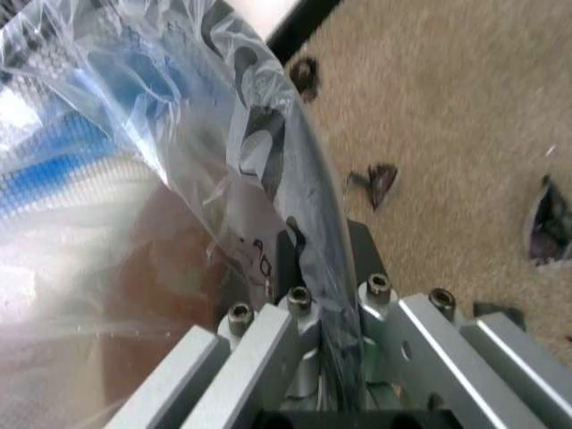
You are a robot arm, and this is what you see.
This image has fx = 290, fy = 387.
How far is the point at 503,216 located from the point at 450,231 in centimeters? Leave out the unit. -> 4.8
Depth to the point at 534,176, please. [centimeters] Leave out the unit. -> 28.4
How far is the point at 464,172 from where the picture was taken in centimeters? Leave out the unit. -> 31.7
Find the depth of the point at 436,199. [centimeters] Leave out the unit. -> 32.8
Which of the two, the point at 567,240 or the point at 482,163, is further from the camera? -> point at 482,163
